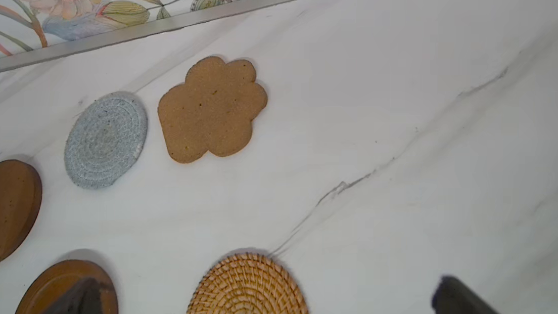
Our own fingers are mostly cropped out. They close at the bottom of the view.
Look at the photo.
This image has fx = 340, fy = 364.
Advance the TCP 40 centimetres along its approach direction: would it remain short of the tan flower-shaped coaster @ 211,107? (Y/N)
N
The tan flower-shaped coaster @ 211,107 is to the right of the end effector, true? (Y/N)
N
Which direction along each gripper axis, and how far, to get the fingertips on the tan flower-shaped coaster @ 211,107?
left by 6.2 centimetres, down by 7.7 centimetres, forward by 26.5 centimetres
